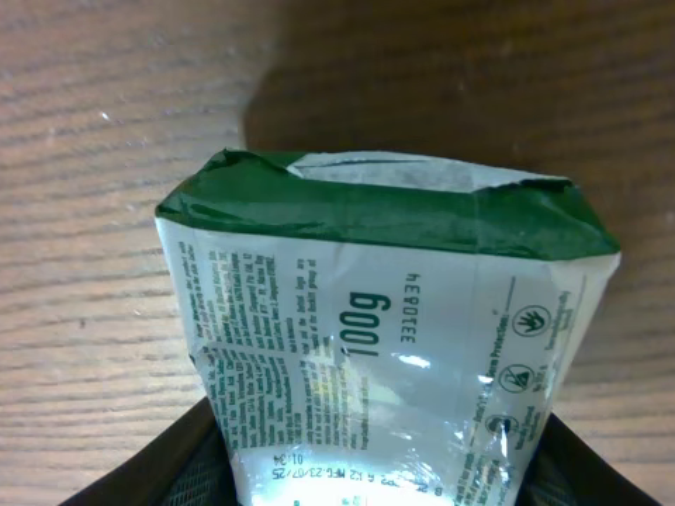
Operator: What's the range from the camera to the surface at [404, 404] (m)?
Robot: 0.063 m
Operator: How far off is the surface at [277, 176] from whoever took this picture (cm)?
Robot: 6.1 cm
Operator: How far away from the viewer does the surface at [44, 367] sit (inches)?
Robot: 4.6 in
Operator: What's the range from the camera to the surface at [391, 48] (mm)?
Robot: 69 mm
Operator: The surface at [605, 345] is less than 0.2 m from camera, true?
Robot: yep
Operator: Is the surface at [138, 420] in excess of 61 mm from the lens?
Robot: yep
